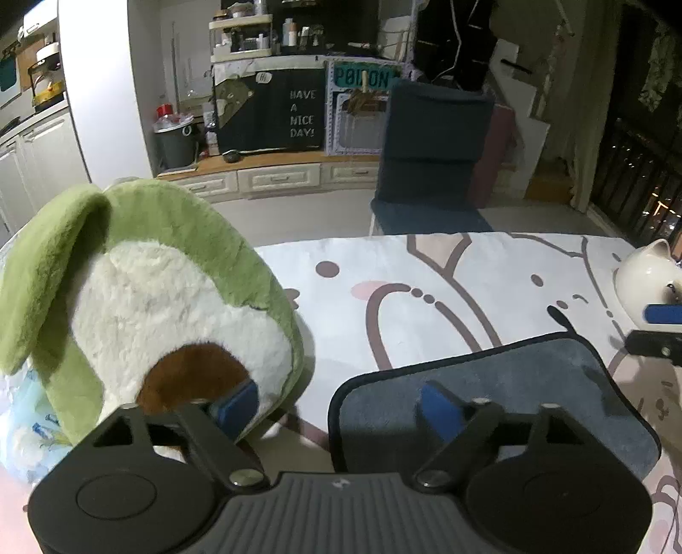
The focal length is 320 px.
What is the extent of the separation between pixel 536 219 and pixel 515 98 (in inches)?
34.02

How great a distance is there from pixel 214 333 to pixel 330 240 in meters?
0.22

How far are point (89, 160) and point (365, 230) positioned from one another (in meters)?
1.66

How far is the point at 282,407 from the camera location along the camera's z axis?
0.22m

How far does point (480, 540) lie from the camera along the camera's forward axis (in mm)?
40

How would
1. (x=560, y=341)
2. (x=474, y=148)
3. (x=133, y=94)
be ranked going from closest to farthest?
(x=560, y=341)
(x=474, y=148)
(x=133, y=94)

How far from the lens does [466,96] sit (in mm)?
744

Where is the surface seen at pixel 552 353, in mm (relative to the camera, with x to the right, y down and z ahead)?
(204, 40, 256)

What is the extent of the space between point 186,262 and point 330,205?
1.63 m

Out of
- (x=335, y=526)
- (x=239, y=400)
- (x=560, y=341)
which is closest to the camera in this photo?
(x=335, y=526)

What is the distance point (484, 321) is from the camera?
0.29m

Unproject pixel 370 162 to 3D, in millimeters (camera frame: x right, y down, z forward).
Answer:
(171, -855, 1671)

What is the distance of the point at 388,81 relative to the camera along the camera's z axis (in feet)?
4.37

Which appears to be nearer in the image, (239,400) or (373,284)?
(239,400)

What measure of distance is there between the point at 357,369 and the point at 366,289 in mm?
87

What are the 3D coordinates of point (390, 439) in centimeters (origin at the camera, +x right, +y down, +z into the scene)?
(3.4, 8.7, 20.2)

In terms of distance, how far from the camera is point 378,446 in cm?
19.9

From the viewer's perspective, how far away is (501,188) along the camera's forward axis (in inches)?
77.64

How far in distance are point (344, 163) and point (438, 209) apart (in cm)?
87.7

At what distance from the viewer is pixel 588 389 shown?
0.747 feet

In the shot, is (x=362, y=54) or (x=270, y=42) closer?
(x=270, y=42)

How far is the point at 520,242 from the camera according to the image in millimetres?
381
